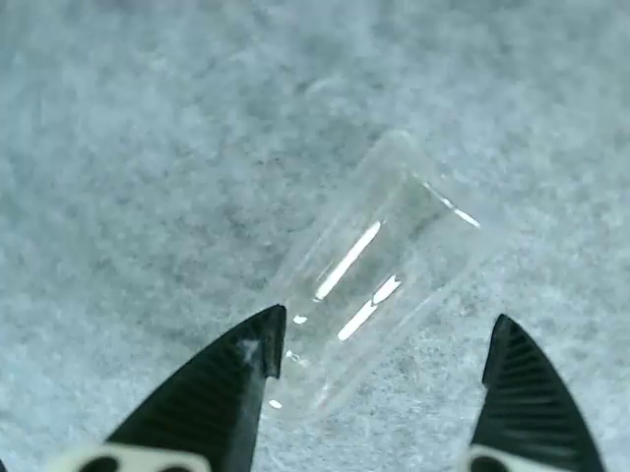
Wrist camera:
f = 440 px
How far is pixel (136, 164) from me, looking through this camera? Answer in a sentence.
From where the picture was taken, pixel (136, 164) is about 5.6 inches away.
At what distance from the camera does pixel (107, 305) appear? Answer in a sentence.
Measured from the camera, pixel (107, 305) is 6.7 inches away.
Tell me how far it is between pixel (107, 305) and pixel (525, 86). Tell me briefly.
Straight-line distance, pixel (107, 305) to pixel (525, 86): 6.3 inches.
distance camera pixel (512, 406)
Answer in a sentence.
Along the camera's viewing axis, pixel (512, 406) is 3.4 inches out.
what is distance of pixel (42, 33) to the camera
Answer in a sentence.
Looking through the camera, pixel (42, 33) is about 5.1 inches away.
